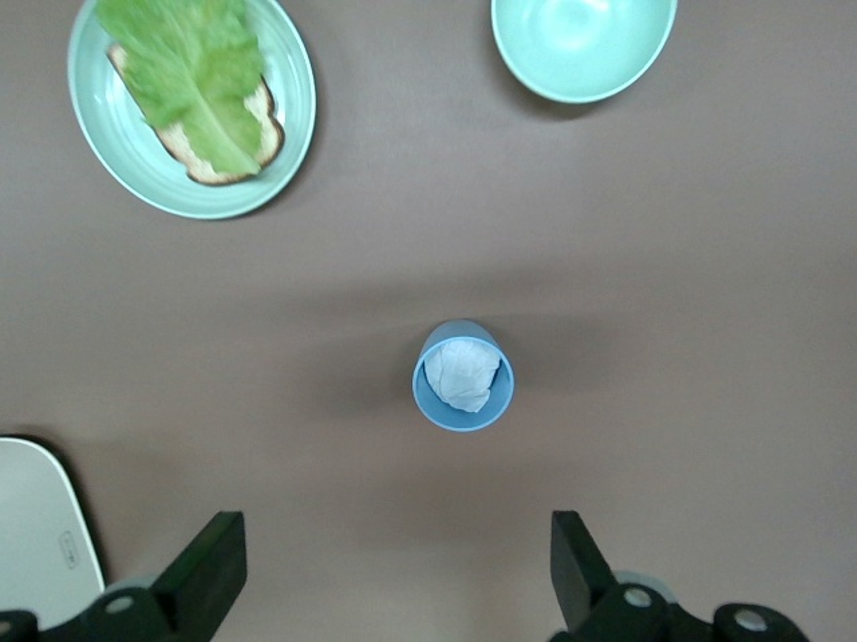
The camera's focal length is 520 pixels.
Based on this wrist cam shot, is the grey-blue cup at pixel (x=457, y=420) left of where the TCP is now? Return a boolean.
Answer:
false
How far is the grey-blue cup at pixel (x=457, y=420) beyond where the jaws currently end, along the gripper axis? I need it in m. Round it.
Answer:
About 0.26 m, forward only.
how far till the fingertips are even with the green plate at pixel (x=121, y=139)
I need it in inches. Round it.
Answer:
It's 12 in.
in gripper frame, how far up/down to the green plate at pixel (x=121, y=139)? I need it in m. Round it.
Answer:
The gripper should go 0.20 m up.
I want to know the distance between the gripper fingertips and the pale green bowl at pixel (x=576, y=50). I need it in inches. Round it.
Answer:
Around 16 in, I'd say.
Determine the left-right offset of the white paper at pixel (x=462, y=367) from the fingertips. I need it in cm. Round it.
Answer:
About 3 cm right, I think.
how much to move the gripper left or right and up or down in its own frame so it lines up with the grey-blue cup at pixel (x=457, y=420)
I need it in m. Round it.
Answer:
Move 0.03 m right and 0.04 m down.
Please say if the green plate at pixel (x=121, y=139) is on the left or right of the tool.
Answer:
Left, I think.
